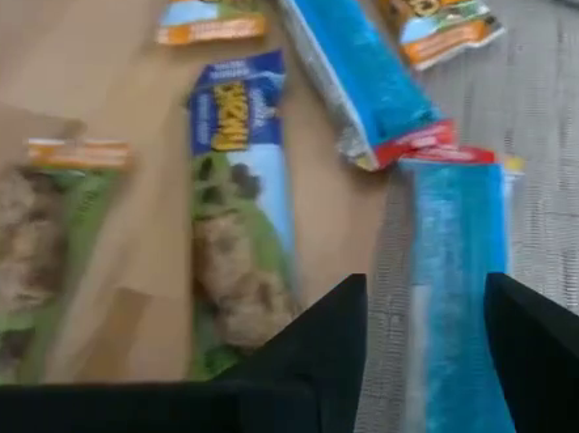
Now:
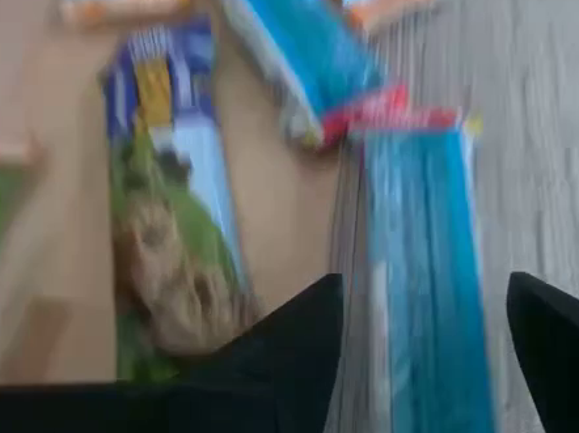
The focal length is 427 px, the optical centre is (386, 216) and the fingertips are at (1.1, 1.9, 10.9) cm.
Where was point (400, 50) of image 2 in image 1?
[449, 87]
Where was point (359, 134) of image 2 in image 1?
[409, 166]
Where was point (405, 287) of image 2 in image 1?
[444, 308]
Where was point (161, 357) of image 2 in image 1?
[226, 349]
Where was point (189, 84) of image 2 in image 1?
[262, 112]
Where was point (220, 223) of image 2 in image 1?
[282, 237]
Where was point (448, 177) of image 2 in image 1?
[487, 211]
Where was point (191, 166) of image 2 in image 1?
[260, 185]
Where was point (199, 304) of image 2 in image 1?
[261, 306]
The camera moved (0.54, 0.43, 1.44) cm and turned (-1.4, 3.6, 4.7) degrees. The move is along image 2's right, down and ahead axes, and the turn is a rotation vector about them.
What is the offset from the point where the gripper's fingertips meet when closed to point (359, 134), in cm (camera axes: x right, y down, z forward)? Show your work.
Same point in image 1: (409, 166)
Lens distortion: small
Without the rotation = (409, 166) rotated by (1.4, -3.6, -4.7) degrees = (378, 155)
Parallax in y = 155 - 134 = 21 px
Pixels from centre = 155 - 216 = -61 px
Depth = (focal length * move down - pixels from centre * move ahead) / parallax = (427 * 0.43 - (-61) * 1.44) / 21 = (183.61 - (-87.84)) / 21 = 271.45 / 21 = 12.9 cm
Right of the camera = (x - centre x) * depth / focal length = (359 - 386) * 12.9 / 427 = -0.8 cm
Down from the camera = (y - centre y) * depth / focal length = (134 - 216) * 12.9 / 427 = -2.5 cm
Offset = (right, down, depth) - fingertips = (-0.8, -2.5, 12.9) - (1.1, 1.9, 10.9) = (-1.9, -4.4, 2.0) cm
Is that point where the fingertips would close? no
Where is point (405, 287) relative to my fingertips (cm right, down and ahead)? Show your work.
Same point in image 1: (444, 308)
Lens distortion: small
Without the rotation = (444, 308) rotated by (1.4, -3.6, -4.7) degrees = (423, 293)
Parallax in x = 423 - 405 = 18 px
Pixels from centre = 423 - 386 = 37 px
Depth = (focal length * move right - pixels from centre * move ahead) / parallax = (427 * 0.54 - 37 * 1.44) / 18 = (230.58 - 53.28) / 18 = 177.3 / 18 = 9.9 cm
Right of the camera = (x - centre x) * depth / focal length = (405 - 386) * 9.9 / 427 = 0.4 cm
Down from the camera = (y - centre y) * depth / focal length = (287 - 216) * 9.9 / 427 = 1.6 cm
Offset = (right, down, depth) - fingertips = (0.4, 1.6, 9.9) - (1.1, 1.9, 10.9) = (-0.7, -0.3, -1.0) cm
Is that point where the fingertips would close? yes
